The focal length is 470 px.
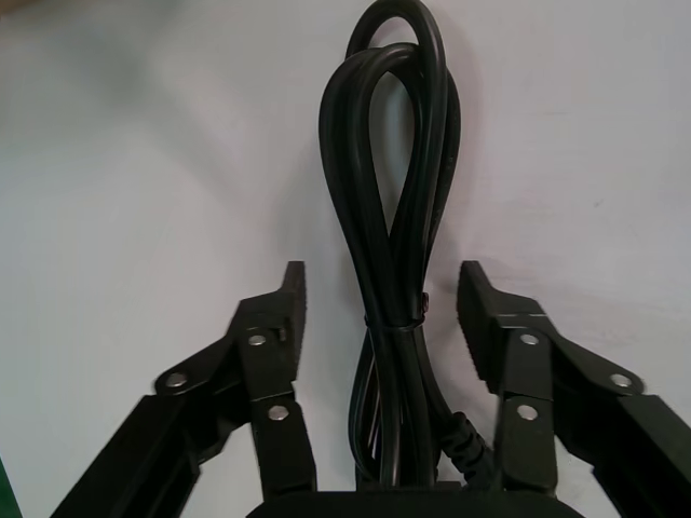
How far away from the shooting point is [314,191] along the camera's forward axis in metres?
0.181

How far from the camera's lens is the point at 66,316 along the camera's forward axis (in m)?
0.251

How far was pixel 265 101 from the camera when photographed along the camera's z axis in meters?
0.178

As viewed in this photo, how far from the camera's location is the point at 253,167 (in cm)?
18.7

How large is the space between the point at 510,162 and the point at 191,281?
14.4cm

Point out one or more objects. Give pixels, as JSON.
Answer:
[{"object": "thick black cable", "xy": [400, 248]}]

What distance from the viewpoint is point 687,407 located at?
15.8 cm

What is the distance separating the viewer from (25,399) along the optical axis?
28.6 centimetres

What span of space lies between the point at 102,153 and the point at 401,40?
0.462 feet

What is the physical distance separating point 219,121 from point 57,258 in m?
0.123

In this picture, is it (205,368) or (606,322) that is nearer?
(205,368)

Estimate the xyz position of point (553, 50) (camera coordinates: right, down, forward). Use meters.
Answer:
(0.063, -0.063, 0.141)

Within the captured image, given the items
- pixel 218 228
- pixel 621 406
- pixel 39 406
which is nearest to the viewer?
pixel 621 406

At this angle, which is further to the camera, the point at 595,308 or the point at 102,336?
the point at 102,336

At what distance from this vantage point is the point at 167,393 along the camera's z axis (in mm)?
99

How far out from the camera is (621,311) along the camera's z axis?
15.6 cm

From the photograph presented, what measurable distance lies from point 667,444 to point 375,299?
3.54 inches

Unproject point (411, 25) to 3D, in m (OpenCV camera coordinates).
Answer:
(0.020, -0.071, 0.142)
